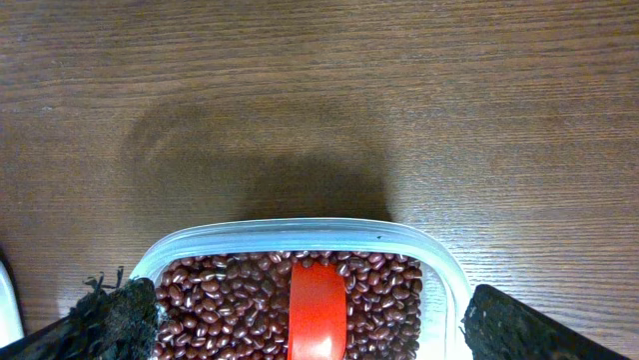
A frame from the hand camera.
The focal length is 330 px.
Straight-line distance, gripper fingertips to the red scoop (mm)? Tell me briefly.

Measured from the fingertips, the red scoop is 71 mm away.

